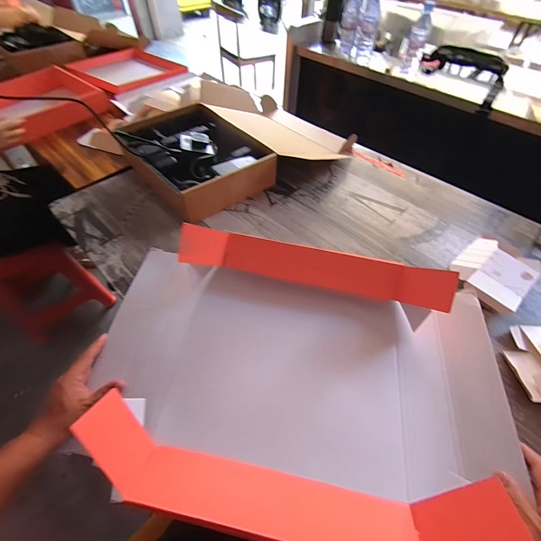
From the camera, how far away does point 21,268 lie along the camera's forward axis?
1166 millimetres

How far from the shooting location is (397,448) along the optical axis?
365 millimetres

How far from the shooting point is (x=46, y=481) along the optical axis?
865mm

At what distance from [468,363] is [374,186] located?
48.6 cm

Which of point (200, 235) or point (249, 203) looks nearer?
point (200, 235)

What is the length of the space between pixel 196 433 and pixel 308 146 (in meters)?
0.752

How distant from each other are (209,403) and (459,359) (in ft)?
1.281

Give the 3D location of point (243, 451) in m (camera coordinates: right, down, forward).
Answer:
(-0.039, 0.259, 0.387)

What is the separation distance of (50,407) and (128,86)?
1.149 metres

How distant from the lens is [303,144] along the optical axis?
80.0 cm

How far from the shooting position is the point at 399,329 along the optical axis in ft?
1.533

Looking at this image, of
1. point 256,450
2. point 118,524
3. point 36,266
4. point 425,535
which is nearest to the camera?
point 425,535

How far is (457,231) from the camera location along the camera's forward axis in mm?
635

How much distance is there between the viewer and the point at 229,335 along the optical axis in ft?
1.544

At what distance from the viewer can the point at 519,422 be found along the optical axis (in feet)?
1.278

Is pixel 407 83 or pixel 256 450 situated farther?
pixel 407 83

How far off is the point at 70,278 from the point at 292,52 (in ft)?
4.832

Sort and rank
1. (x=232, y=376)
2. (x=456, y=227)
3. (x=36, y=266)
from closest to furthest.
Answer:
(x=232, y=376)
(x=456, y=227)
(x=36, y=266)

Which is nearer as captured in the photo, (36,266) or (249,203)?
(249,203)

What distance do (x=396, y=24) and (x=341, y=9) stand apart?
273mm

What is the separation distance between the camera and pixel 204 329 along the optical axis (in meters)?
0.460

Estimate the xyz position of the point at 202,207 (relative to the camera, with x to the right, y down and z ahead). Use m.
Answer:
(-0.153, -0.140, 0.626)

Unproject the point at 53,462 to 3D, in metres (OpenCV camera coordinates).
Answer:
(-0.702, 0.621, 0.885)
